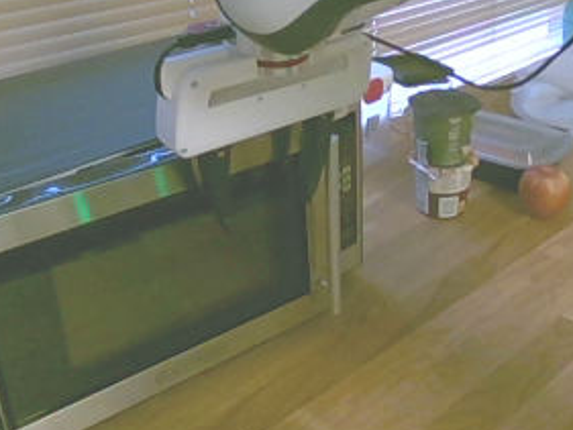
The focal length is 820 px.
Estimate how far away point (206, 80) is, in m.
0.622
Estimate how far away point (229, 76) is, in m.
0.634
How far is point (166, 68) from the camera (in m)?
0.610
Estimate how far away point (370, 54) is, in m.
0.720
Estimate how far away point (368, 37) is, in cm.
70.7
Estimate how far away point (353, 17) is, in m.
0.513
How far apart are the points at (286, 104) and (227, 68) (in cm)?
7.6
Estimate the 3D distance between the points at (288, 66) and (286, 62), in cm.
0.4
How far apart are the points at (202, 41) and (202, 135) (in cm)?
7.5
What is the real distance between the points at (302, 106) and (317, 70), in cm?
3.4
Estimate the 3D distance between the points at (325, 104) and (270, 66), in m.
0.088
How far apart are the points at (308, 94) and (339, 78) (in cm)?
3.4
